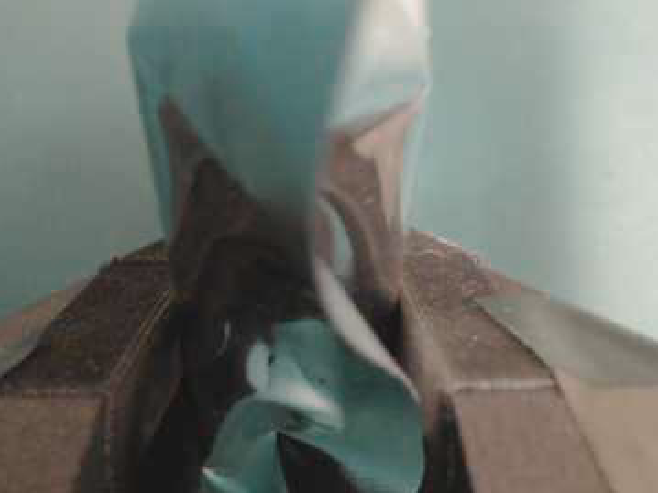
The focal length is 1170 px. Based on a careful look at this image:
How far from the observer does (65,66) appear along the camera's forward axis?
0.559 ft

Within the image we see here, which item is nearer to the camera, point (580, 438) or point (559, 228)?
point (580, 438)

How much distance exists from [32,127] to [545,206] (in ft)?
0.246

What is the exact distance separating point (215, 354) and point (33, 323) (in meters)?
0.024

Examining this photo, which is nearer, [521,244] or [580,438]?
[580,438]

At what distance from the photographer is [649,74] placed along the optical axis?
0.605 feet

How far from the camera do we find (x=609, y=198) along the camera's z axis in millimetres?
173

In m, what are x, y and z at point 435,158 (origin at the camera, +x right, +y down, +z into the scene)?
(0.016, -0.013, 0.172)

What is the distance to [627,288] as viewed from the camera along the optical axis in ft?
0.545

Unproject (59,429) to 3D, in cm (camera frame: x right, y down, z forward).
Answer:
(-1.8, 1.2, 7.8)

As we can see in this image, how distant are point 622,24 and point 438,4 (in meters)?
0.030

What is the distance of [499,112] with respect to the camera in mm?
177

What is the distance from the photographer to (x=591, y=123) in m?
0.179

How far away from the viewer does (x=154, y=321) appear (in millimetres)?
103

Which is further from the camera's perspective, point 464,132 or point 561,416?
point 464,132

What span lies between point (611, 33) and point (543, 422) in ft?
0.400

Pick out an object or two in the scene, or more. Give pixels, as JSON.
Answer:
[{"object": "foil", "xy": [288, 35]}]

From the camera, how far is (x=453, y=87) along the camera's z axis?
0.585 feet
